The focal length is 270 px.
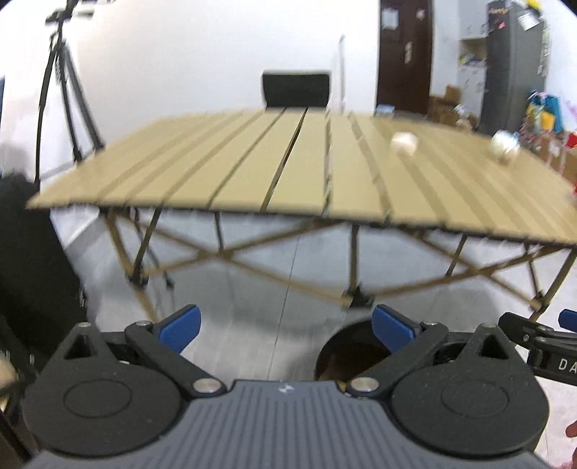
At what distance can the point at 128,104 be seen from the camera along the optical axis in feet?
5.884

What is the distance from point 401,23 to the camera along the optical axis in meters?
2.677

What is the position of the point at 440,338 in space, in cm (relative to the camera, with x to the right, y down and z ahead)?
(5.3, 3.4, 7.8)

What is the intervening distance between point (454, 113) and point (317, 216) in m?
3.638

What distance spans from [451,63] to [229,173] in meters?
4.427

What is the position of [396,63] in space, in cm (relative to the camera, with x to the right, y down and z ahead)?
(159.3, -261.0, 307.9)

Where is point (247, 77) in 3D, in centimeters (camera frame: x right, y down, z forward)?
(-28.4, -114.7, 162.4)

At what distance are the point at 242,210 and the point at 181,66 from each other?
78.40 inches

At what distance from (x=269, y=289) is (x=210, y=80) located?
1635mm

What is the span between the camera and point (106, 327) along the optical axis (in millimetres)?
680

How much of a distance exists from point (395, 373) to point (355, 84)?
190.2 cm

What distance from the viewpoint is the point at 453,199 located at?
0.267 metres

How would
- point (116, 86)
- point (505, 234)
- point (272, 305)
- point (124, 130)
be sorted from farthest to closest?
point (124, 130)
point (116, 86)
point (272, 305)
point (505, 234)

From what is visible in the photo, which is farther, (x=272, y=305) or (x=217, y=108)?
(x=217, y=108)

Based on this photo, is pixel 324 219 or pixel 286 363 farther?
pixel 286 363

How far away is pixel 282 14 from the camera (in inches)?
51.62

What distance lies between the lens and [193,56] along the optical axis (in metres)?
1.537

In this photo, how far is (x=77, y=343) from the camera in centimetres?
6.8

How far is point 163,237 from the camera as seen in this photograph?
0.358 metres

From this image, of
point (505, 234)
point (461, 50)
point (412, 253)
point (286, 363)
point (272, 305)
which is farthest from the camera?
point (461, 50)

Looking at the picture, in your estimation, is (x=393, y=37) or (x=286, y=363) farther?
(x=393, y=37)

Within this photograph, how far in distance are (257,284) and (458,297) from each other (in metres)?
0.673

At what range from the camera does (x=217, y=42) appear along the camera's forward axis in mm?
1466
